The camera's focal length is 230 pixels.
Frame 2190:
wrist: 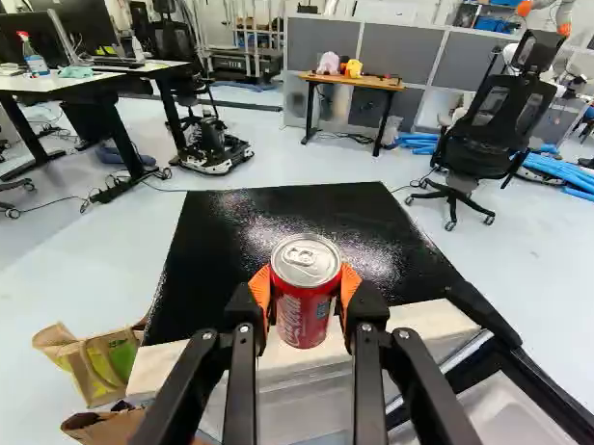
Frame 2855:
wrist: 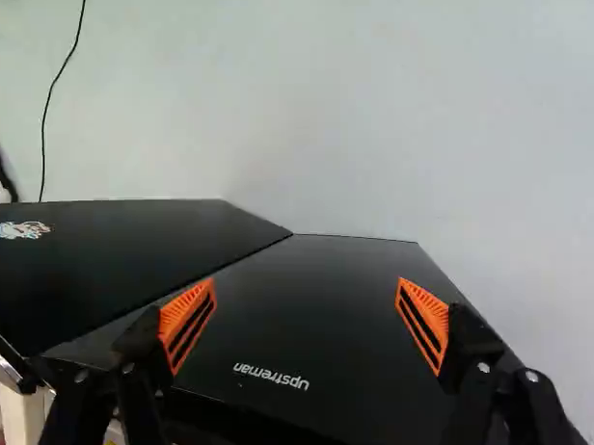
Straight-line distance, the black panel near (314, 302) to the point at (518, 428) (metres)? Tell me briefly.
Looks like 0.25m.
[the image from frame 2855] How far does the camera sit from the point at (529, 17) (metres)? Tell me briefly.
0.67m, roughly.
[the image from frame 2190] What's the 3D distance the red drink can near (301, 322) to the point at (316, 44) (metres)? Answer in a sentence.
They're about 3.24m apart.
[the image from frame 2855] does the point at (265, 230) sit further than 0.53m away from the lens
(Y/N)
Y.
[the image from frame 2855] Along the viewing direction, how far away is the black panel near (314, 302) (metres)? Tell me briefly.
0.33m.
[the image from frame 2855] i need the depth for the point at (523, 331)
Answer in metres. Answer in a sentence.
I'd estimate 0.73m.
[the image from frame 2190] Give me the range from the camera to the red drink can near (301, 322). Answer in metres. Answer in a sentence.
The depth is 0.20m.
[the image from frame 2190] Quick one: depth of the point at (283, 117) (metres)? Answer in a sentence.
The camera is 3.63m from the point at (283, 117).
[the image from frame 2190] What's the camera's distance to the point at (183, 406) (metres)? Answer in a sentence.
Its depth is about 0.09m.
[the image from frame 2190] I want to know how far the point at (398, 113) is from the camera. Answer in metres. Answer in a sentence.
The point at (398, 113) sits about 2.91m away.
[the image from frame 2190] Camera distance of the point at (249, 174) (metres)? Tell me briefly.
About 2.23m.
